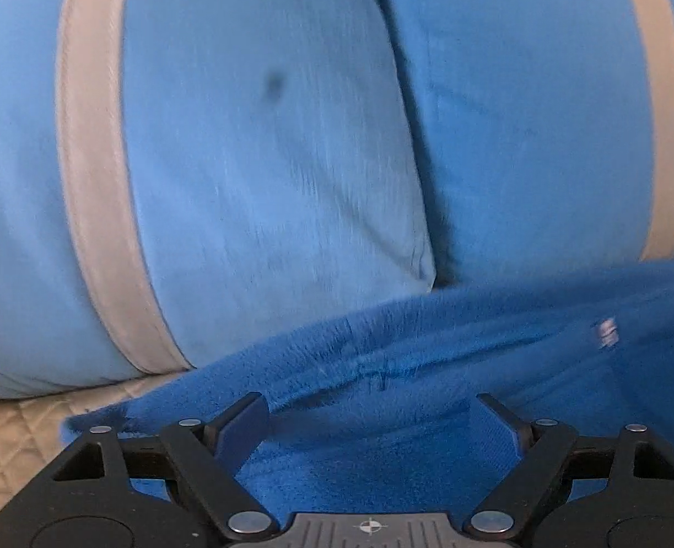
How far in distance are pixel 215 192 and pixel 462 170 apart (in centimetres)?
13.9

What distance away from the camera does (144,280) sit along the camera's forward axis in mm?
195

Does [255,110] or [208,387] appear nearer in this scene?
[208,387]

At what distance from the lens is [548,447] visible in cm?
7.6

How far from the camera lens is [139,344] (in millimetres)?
207

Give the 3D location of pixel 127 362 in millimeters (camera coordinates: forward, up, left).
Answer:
(232, -53, 134)

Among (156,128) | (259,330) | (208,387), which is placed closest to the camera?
(208,387)

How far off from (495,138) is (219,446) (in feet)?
0.70

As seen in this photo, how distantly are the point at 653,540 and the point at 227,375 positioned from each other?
14.9 cm

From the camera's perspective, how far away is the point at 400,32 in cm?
21.3

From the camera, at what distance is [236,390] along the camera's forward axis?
0.498ft

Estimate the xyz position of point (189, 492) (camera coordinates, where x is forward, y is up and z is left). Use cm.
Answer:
(6.9, -4.2, 3.0)

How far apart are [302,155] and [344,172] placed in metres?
0.02

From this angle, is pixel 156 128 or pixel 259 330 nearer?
pixel 156 128

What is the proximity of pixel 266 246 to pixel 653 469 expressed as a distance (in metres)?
0.19

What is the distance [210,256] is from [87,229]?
6.7 centimetres

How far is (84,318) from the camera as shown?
19.9 cm

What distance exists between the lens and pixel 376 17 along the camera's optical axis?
206 millimetres

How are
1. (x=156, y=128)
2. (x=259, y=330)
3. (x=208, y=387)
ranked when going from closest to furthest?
1. (x=208, y=387)
2. (x=156, y=128)
3. (x=259, y=330)

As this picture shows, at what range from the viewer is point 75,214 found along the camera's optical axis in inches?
6.77

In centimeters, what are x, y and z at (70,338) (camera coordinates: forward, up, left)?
(19.9, -3.3, 15.6)

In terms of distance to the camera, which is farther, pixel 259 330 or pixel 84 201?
pixel 259 330

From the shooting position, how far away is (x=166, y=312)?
7.96 inches
